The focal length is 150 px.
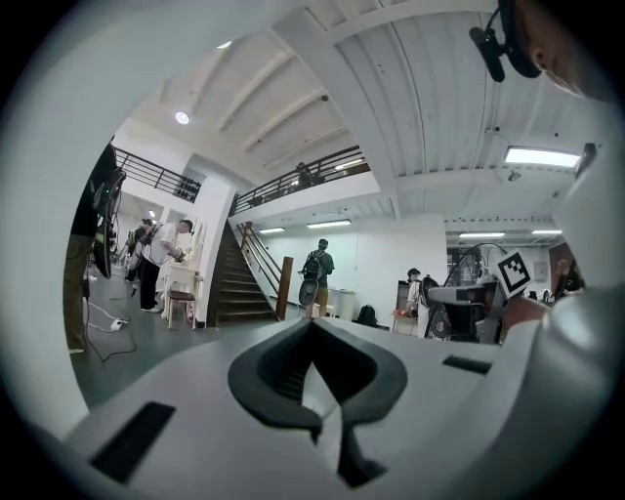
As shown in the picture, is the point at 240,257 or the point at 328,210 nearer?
the point at 328,210

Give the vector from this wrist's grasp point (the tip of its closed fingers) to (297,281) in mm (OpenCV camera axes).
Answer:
(-423, 1080, 4299)

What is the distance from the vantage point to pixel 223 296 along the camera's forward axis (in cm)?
235.3

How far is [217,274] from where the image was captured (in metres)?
1.811

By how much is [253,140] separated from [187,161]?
2657mm

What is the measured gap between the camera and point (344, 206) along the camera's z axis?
2732 millimetres

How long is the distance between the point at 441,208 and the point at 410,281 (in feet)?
5.533

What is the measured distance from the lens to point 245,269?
3.562 m

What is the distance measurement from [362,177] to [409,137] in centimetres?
105.4

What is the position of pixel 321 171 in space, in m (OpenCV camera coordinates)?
(0.261, -1.761, 3.261)

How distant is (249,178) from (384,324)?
7189 millimetres

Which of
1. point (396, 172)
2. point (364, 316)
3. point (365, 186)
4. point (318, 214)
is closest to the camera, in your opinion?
point (396, 172)

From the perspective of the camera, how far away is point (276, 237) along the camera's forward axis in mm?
5240

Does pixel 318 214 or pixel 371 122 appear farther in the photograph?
pixel 318 214

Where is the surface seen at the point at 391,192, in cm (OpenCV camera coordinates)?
(126.0, -82.1, 205.5)

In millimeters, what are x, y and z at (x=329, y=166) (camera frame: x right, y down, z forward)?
(470, -1973, 3388)

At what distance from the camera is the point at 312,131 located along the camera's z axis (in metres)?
4.581

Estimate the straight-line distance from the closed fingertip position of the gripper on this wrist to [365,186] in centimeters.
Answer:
252.4

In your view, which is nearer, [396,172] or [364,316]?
[396,172]

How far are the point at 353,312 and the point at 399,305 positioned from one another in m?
1.031

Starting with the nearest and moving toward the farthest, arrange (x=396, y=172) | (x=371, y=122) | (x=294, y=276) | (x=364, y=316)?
(x=371, y=122)
(x=396, y=172)
(x=364, y=316)
(x=294, y=276)

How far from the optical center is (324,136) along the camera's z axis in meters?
4.545

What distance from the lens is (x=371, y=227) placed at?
332.7 cm

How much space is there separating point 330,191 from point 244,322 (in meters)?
2.786

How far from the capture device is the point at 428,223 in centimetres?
259.4

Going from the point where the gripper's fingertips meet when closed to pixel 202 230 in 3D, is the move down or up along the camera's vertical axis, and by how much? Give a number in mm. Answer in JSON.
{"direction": "up", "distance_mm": 295}

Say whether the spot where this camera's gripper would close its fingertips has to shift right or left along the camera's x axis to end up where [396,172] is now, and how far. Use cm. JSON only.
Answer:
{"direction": "right", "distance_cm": 129.6}
